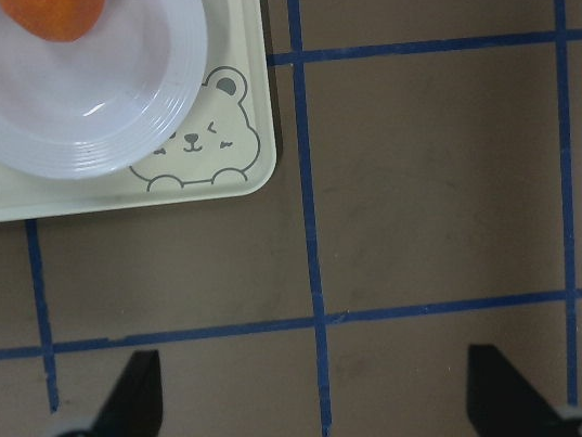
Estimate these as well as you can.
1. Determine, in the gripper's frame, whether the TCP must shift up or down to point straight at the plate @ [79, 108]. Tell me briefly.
Shift up.
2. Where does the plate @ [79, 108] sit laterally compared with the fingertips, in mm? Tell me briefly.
179 millimeters to the left, approximately.
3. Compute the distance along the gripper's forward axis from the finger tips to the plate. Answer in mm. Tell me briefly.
The plate is 280 millimeters ahead.
